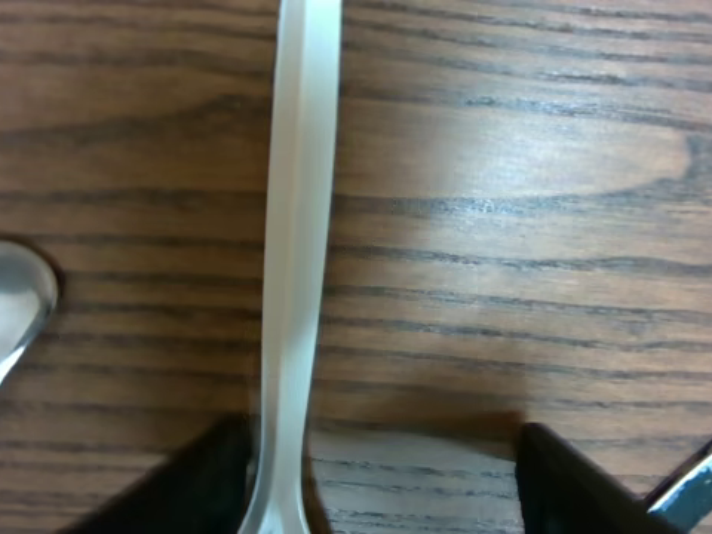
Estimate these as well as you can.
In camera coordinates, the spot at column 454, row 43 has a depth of 8cm.
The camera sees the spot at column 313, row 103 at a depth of 9cm.
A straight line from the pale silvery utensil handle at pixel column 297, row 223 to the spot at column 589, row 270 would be 6cm long.
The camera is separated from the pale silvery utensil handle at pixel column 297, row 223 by 9cm.
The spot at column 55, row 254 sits 9cm from the camera.
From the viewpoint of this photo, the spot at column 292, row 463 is 10cm away.
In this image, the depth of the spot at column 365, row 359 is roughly 10cm.
